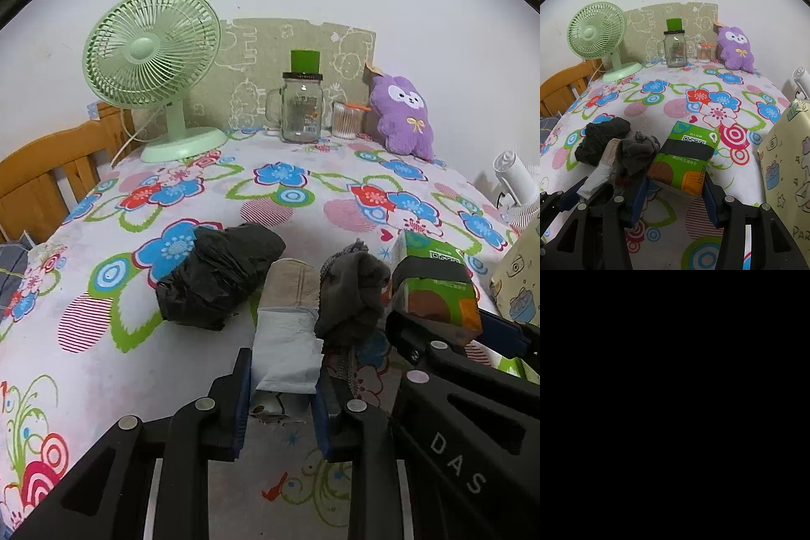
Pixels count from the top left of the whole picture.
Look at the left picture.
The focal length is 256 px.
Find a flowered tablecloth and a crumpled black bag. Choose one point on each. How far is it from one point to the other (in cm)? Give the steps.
Flowered tablecloth: at (149, 353), depth: about 14.6 cm
Crumpled black bag: at (213, 274), depth: about 14.9 cm
Gap across the image: about 6.5 cm
Depth gap = 14.9 - 14.6 = 0.3 cm
Total distance = sqrt(gap across the image^2 + depth gap^2) = sqrt(6.5^2 + 0.3^2) = 6.5 cm
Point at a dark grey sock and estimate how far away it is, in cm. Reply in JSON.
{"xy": [352, 298], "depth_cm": 11.8}
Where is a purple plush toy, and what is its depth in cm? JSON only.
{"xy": [404, 116], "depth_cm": 37.4}
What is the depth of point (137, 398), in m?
0.125
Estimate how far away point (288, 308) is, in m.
0.129
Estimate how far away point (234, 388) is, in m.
0.086
